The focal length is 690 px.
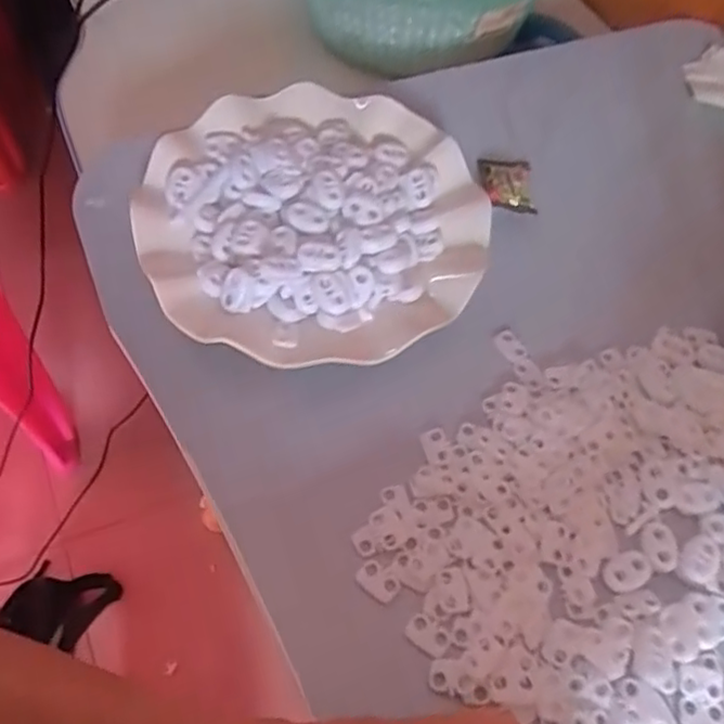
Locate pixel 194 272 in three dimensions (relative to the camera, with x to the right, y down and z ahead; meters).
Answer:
(-0.083, -0.044, 0.339)

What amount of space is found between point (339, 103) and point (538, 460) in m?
0.227

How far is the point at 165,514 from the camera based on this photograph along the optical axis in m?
1.044

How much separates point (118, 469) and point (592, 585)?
3.042ft

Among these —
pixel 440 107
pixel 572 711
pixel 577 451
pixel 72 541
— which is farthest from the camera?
pixel 72 541

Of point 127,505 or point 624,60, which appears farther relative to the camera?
point 127,505

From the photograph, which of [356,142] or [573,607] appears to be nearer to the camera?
[573,607]

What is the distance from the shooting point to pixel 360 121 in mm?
392

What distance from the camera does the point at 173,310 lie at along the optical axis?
33.3cm

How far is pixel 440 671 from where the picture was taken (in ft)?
0.900

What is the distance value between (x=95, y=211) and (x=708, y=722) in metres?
0.384

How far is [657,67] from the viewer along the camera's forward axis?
0.471 m

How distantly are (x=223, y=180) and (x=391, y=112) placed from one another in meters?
0.105

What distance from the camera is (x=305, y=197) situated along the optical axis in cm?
35.2

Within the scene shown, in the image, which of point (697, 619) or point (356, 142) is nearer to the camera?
point (697, 619)

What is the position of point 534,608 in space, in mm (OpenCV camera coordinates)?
(72, 102, 285)

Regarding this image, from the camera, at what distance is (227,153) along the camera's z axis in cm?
37.2

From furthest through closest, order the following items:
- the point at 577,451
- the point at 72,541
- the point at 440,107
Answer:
the point at 72,541 > the point at 440,107 > the point at 577,451

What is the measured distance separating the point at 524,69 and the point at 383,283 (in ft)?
0.700

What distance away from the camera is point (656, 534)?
0.307 m

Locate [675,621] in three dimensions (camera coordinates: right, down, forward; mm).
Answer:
(129, 107, 283)

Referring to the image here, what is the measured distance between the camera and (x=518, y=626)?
281 mm

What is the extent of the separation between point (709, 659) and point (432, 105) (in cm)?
34.4
